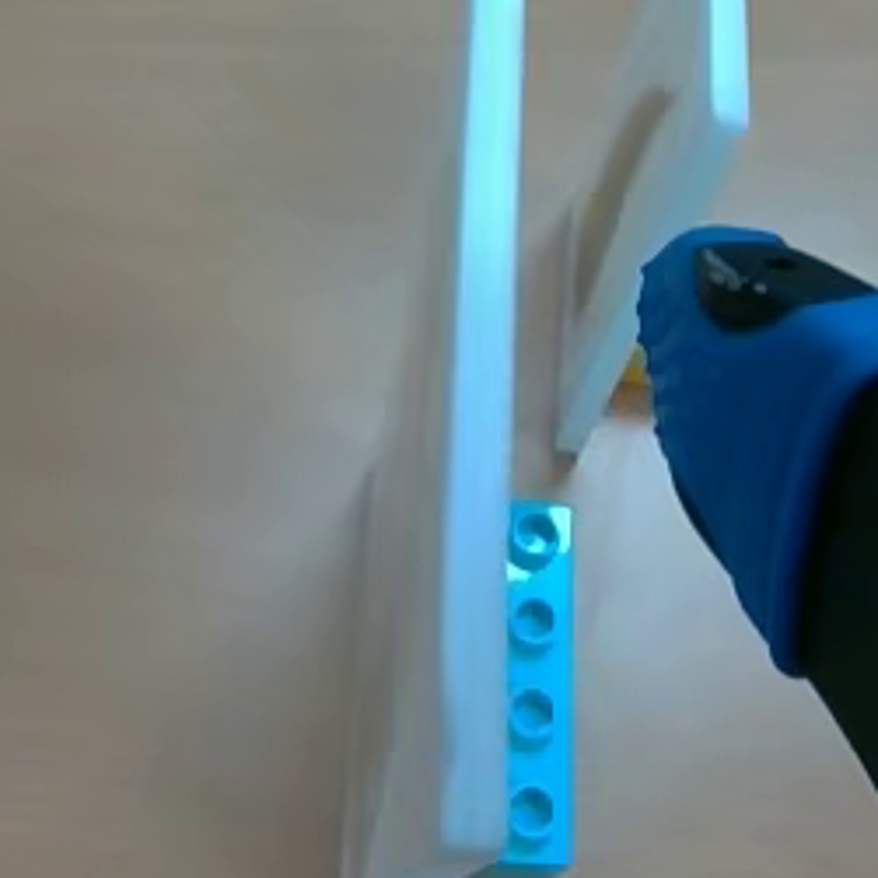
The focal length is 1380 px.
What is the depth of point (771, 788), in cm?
26.7
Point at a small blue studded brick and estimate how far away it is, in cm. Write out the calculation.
Position in the image: (540, 690)
Opposite edges: (535, 870), (547, 506)
Size in the image = √((547 − 535)² + (870 − 506)²) = 364 px
True size ≈ 6.7 cm
Depth = focal length × true size / size in the image = 1380 × 6.7 / 364 = 25.4 cm
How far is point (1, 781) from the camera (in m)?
0.257
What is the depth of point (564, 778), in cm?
24.9
